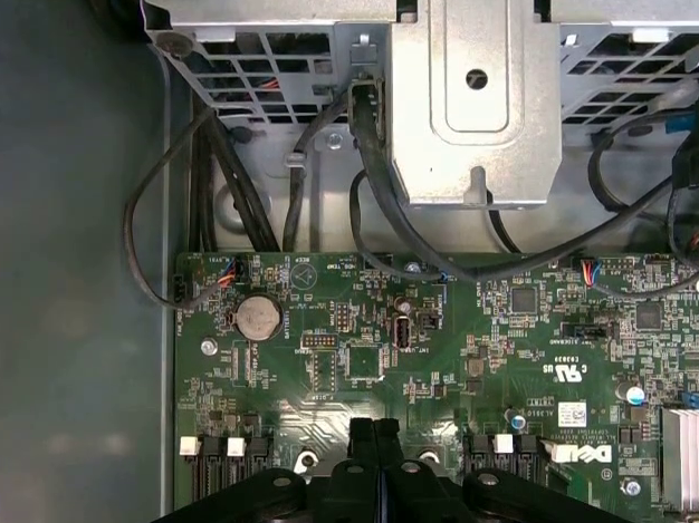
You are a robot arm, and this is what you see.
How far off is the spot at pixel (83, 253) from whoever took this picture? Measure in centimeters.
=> 14.0 cm or so.
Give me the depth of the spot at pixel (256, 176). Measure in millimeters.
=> Its depth is about 226 mm.
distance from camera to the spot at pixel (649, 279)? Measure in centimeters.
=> Approximately 20.5 cm.
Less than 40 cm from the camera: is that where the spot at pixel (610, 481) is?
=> Yep
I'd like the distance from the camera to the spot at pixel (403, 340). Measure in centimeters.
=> I'd say 19.2 cm.
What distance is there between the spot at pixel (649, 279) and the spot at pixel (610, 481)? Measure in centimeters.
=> Just about 9.5 cm.
